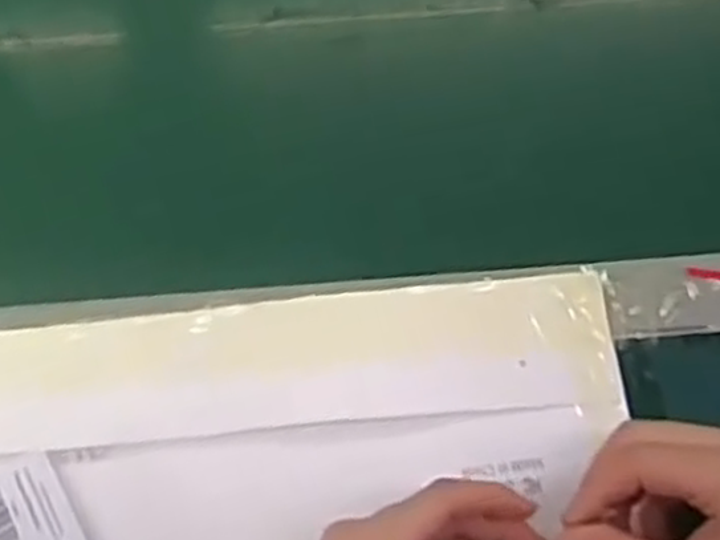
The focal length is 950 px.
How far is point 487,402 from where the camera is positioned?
19.40 inches

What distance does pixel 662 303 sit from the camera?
0.50 metres

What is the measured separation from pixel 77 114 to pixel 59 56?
67 mm

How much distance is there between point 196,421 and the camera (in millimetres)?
499

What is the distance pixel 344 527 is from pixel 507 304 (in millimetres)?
146

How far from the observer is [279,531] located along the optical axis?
0.48 meters

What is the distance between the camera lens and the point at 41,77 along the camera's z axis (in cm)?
99.0

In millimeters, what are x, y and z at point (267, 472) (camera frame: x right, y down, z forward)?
(-45, 98, 492)

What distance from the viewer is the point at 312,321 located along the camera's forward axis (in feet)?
1.66

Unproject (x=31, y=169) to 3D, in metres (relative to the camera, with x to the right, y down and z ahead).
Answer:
(-0.347, -0.110, 1.017)

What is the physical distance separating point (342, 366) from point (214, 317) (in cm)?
7.2

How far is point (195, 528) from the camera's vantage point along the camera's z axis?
48.4 cm

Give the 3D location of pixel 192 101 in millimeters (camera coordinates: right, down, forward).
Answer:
(-201, -205, 1139)

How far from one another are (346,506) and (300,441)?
0.04m

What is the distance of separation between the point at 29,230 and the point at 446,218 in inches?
19.28

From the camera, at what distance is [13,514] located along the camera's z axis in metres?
0.49

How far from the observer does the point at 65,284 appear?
3.550ft
